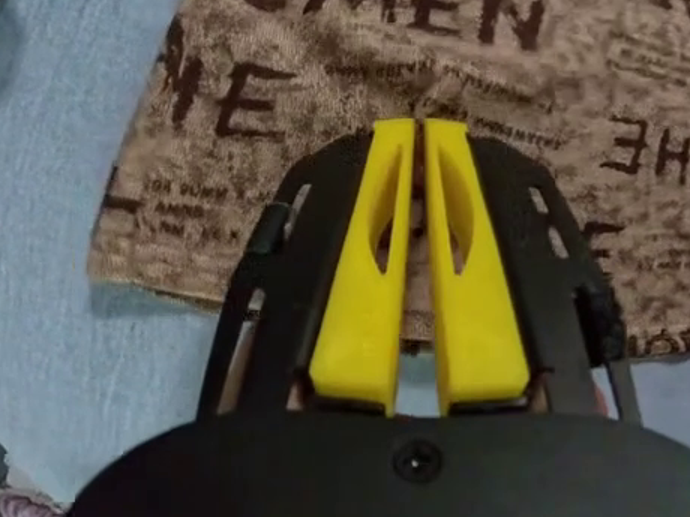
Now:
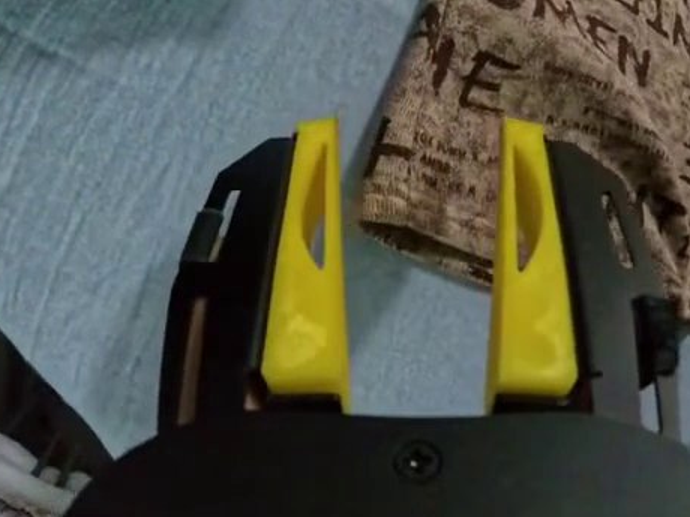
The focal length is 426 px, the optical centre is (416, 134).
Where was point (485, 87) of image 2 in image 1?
[252, 107]
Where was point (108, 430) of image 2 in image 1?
[1, 436]
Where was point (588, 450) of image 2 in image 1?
on the gripper
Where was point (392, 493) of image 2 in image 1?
on the gripper
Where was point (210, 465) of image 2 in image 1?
on the gripper
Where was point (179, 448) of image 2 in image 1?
on the gripper
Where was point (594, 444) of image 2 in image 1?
on the gripper
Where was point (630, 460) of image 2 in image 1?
on the gripper
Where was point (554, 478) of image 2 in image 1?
on the gripper
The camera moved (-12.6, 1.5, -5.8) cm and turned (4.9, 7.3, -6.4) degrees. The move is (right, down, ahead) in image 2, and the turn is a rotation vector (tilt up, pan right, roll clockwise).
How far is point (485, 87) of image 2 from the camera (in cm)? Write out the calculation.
Same point in image 1: (252, 107)
Lens distortion: too large to triangulate
Depth ≈ 22.1 cm
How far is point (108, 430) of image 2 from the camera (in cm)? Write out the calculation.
Same point in image 1: (1, 436)
Lens distortion: too large to triangulate
Depth ≈ 13.9 cm
